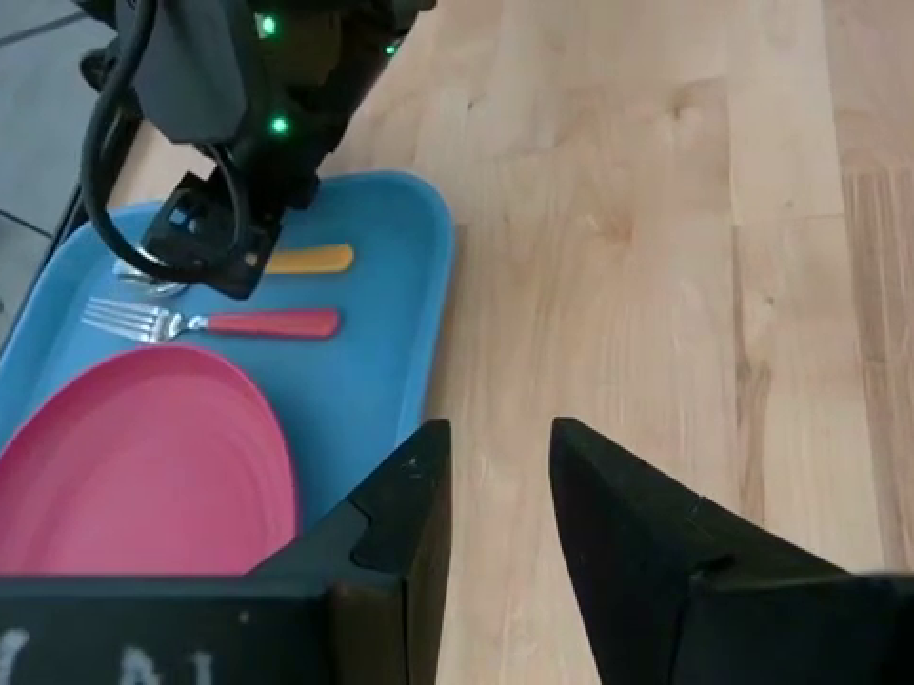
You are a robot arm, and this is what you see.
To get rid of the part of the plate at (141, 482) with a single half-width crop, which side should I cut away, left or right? left
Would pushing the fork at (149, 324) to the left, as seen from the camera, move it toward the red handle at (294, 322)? no
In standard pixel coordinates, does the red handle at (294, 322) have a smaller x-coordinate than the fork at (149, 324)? no
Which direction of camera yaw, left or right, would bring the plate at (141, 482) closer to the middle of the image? left
